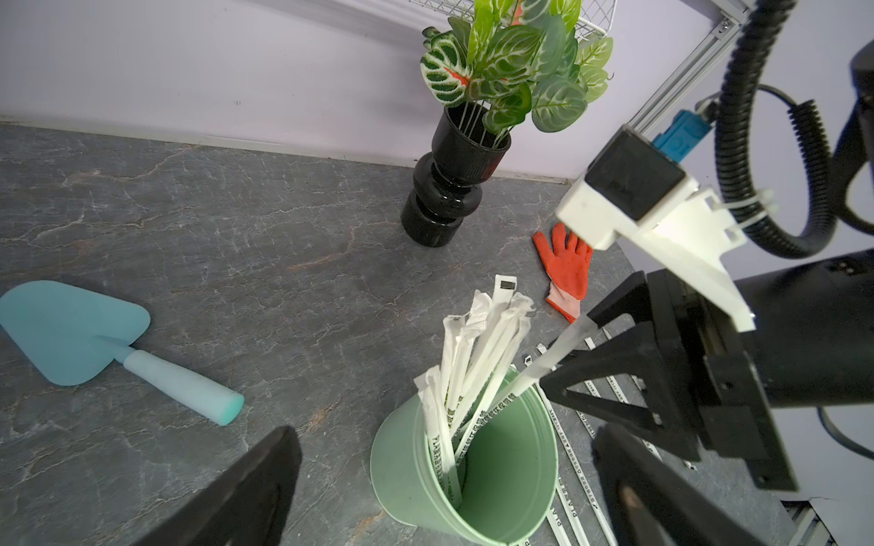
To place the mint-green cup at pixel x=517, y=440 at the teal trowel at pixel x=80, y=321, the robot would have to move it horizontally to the left in the image.
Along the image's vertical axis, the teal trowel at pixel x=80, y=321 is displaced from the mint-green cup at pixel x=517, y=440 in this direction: up.
